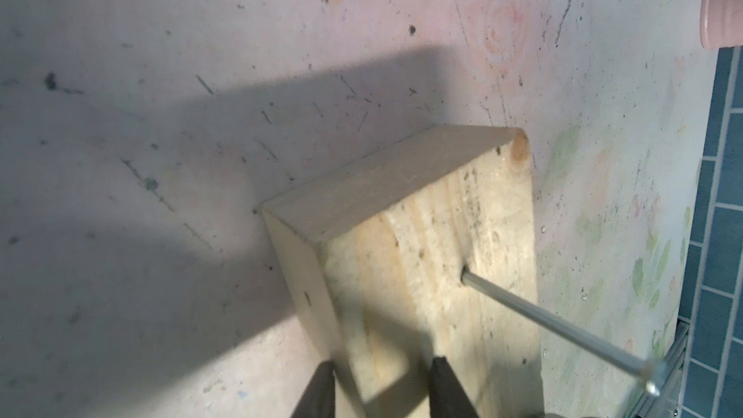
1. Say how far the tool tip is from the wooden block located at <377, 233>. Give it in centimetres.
approximately 4cm
